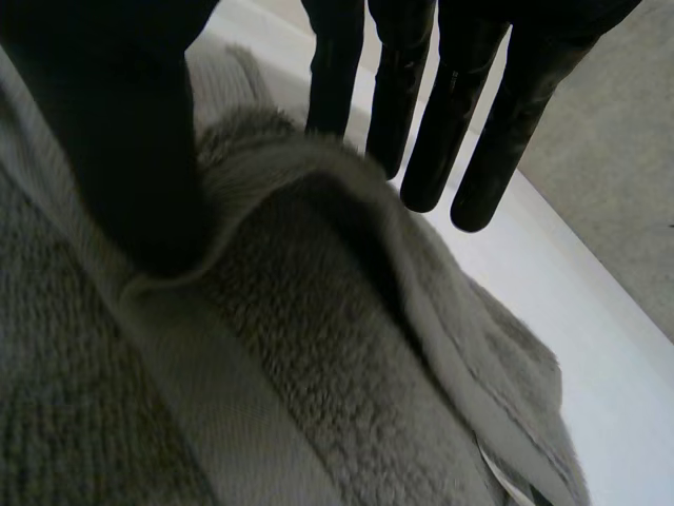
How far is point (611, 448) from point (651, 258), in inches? 18 in
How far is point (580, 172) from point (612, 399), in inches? 20 in
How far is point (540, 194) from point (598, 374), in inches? 20 in
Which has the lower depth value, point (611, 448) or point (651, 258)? point (611, 448)
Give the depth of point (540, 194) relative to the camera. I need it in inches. 29 in
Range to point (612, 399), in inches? 12 in
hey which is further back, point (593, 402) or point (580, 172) point (580, 172)
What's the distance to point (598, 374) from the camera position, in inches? 13 in
